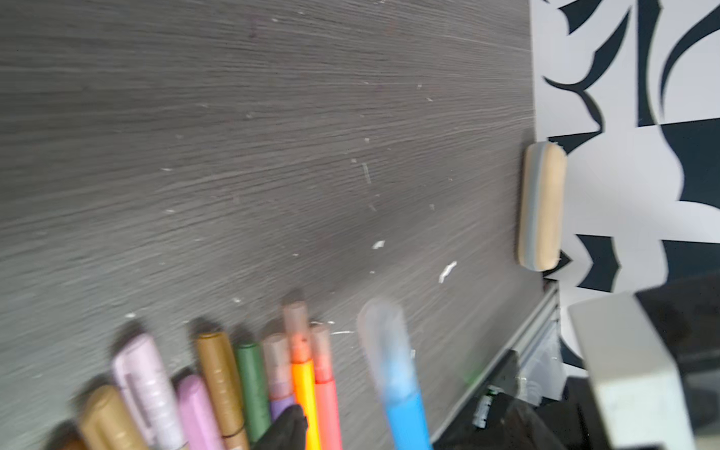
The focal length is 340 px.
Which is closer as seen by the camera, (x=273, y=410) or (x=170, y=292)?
(x=170, y=292)

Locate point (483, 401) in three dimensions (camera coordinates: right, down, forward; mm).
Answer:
(156, 206, 404)

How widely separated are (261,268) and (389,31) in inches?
8.19

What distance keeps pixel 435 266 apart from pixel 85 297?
271 mm

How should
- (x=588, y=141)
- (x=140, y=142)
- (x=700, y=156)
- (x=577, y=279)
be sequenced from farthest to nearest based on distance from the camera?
(x=577, y=279)
(x=588, y=141)
(x=700, y=156)
(x=140, y=142)

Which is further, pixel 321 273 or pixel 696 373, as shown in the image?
pixel 321 273

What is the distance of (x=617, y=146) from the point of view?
0.492 m

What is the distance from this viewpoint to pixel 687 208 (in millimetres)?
445

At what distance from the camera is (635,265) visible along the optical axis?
509 mm

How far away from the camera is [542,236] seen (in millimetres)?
457

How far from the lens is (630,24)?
0.450 metres

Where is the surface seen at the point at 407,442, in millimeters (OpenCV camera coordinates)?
(20, 81, 133)

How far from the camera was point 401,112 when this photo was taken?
0.303m

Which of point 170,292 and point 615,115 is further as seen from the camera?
point 615,115

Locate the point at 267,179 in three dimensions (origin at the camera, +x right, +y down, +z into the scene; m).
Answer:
(-0.056, -0.027, 0.224)

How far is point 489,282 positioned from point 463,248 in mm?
81

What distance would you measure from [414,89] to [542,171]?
0.259 meters

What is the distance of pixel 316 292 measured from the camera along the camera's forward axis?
253mm

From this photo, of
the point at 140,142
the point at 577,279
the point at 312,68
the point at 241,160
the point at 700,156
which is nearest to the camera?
the point at 140,142

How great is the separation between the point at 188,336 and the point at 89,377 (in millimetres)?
41

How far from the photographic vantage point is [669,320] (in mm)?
85

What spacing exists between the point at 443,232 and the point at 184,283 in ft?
0.803

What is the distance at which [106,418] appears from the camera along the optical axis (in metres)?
0.165
